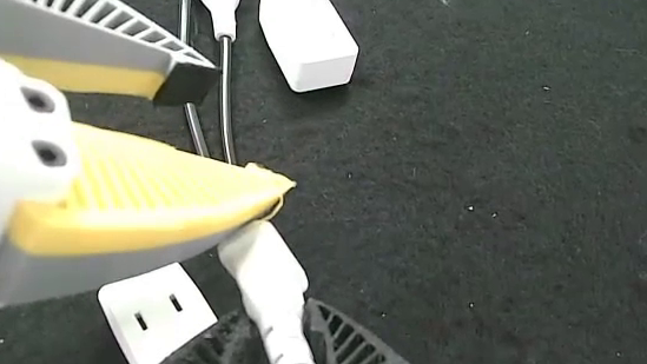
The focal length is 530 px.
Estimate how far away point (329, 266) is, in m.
0.210
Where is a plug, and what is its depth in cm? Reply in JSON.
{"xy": [268, 293], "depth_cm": 12.1}
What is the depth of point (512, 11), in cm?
29.1
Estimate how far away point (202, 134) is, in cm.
22.2
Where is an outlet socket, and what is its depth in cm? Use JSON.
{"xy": [154, 317], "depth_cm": 17.4}
